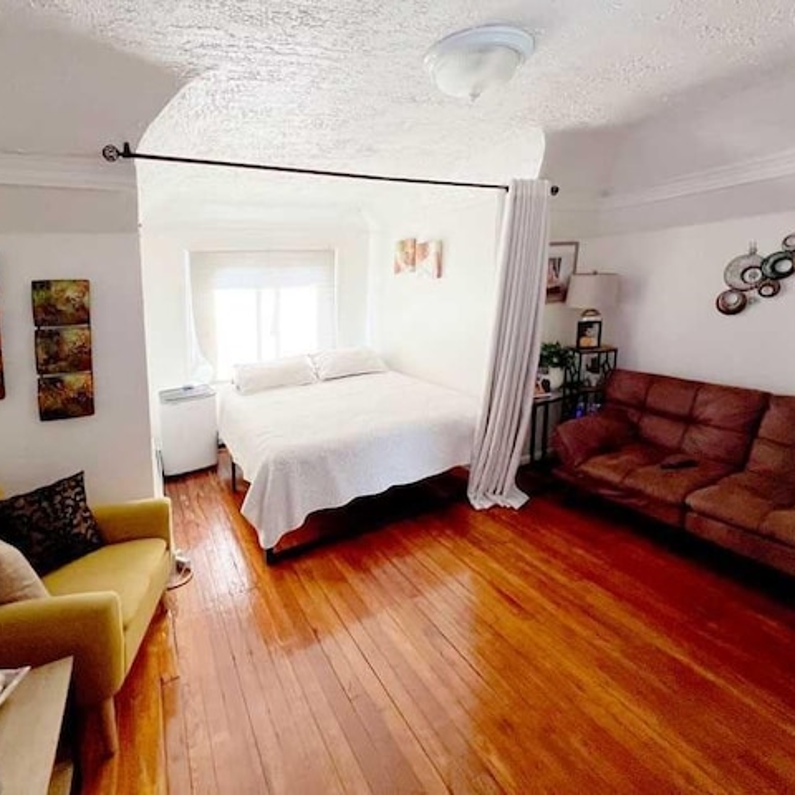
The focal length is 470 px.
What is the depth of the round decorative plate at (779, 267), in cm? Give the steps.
Opposite edges: (761, 265), (794, 265)
Physical span ≈ 19.8 cm
Span in pixels = 794 - 761 = 33 px
Depth = focal length · physical span / span in pixels = 470 · 19.8 / 33 = 282.0 cm
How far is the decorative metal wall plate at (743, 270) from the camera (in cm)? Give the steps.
Opposite edges: (747, 252), (747, 291)
Physical span ≈ 24.6 cm
Span in pixels = 291 - 252 = 39 px
Depth = focal length · physical span / span in pixels = 470 · 24.6 / 39 = 296.5 cm
